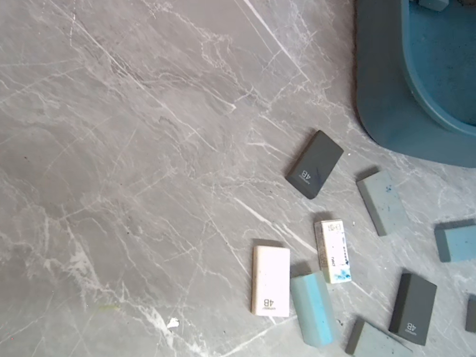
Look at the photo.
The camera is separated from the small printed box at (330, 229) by 230 mm.
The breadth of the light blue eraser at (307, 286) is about 24 mm.
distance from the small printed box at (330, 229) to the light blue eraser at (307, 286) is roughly 43 mm
